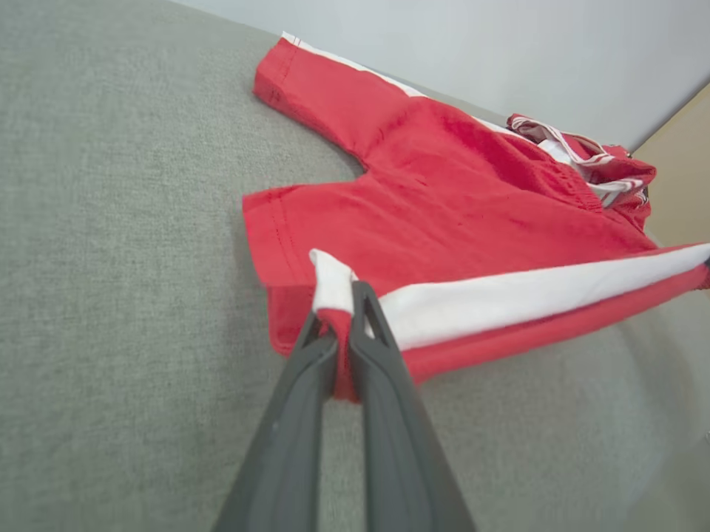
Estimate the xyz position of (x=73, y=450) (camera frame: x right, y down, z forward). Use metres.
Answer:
(-0.082, 0.054, 0.095)

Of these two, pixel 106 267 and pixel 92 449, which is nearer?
pixel 92 449

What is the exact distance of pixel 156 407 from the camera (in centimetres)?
11.2

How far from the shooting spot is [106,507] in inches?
3.61

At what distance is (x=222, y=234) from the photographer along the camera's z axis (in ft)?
0.532

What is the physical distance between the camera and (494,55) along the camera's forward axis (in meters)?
0.650

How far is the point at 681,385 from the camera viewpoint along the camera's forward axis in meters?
0.316

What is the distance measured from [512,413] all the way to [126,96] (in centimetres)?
26.8

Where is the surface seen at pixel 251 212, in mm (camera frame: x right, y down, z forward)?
(-48, -25, 167)

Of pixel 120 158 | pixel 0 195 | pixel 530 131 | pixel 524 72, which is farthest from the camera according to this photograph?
pixel 524 72

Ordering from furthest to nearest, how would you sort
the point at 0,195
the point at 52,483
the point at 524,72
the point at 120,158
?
the point at 524,72 → the point at 120,158 → the point at 0,195 → the point at 52,483

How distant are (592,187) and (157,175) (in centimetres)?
37.6

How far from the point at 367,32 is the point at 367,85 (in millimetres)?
311

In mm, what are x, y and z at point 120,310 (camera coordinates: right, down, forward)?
(-85, 16, 123)

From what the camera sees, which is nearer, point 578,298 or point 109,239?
point 109,239

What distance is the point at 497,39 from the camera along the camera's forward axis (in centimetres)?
62.5

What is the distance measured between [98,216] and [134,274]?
0.099 feet

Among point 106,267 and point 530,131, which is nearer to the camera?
point 106,267

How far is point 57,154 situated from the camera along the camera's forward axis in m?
0.146

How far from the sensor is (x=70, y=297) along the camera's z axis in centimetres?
11.8

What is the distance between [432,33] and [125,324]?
63.0cm

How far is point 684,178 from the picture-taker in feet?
3.185

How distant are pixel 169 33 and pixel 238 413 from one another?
265mm
